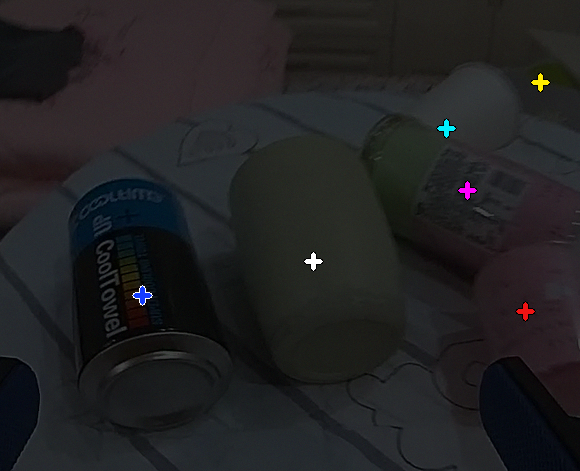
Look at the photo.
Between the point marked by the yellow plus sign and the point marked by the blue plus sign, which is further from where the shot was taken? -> the point marked by the yellow plus sign
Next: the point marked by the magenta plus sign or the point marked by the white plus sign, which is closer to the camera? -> the point marked by the white plus sign
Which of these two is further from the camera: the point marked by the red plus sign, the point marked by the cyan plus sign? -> the point marked by the cyan plus sign
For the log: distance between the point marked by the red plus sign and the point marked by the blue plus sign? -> about 0.156 meters
